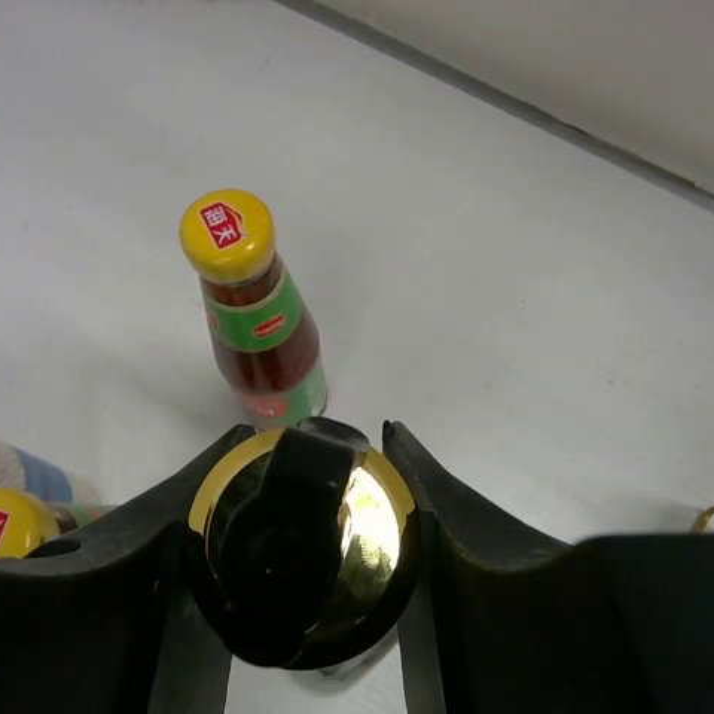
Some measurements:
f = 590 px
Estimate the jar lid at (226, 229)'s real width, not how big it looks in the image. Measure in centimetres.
3
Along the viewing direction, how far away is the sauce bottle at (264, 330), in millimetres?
243
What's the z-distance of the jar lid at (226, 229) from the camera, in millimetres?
203
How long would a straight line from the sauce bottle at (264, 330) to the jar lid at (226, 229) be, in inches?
2
